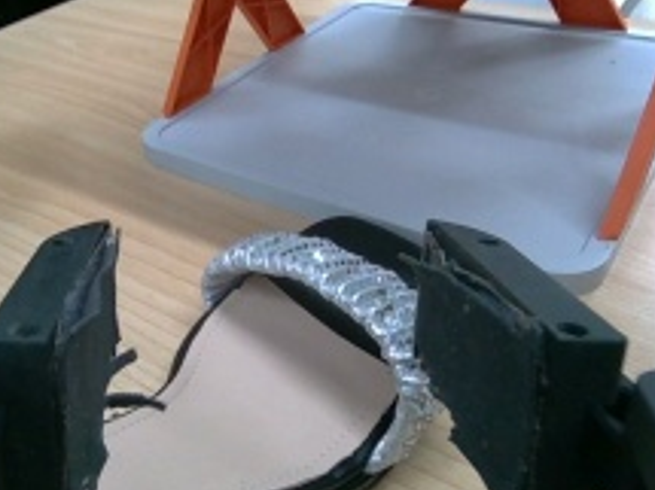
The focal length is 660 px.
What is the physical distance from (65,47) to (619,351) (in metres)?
0.522

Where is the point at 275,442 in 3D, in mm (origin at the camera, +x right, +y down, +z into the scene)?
(-16, 58, 196)

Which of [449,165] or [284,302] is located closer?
[284,302]

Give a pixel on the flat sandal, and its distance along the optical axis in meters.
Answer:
(254,418), 0.203 meters

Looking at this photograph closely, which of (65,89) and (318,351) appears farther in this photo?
(65,89)

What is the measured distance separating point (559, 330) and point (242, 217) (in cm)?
25.0

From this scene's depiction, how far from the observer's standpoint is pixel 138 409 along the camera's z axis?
0.671 feet

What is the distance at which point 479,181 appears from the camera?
0.322m

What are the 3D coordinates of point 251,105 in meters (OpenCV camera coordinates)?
(-0.046, -0.084, 0.392)

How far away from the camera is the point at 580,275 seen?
26.8 cm

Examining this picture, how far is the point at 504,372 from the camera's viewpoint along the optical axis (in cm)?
8.4

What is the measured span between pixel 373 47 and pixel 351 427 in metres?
0.315

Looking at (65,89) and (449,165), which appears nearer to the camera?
(449,165)

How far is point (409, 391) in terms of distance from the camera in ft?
0.628

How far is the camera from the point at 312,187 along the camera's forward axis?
318 millimetres

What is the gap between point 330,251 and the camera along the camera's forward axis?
0.226m

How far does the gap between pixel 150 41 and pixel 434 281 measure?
46.2 centimetres

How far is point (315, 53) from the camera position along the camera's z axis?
0.448 m
